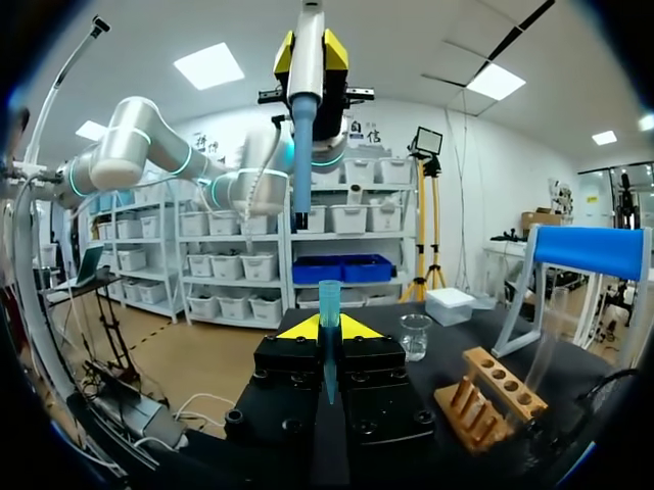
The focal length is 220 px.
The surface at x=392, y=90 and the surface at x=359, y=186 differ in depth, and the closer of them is the surface at x=359, y=186.
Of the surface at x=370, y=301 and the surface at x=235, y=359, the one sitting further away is the surface at x=370, y=301.
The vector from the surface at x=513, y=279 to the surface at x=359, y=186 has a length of 2.69 m.
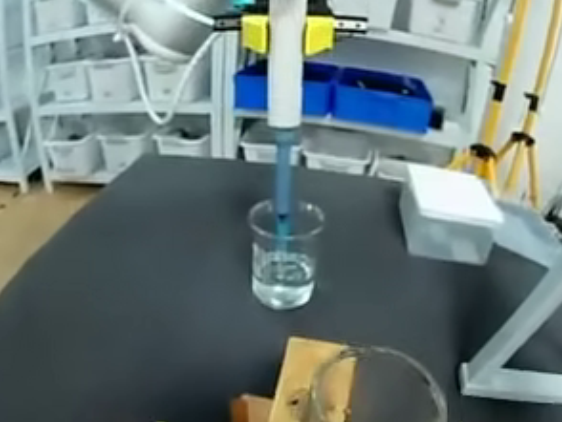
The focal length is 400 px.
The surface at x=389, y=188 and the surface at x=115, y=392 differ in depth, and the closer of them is the surface at x=115, y=392.
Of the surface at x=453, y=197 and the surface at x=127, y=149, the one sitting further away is the surface at x=127, y=149.
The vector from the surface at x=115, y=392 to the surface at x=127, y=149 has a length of 1.96 m.
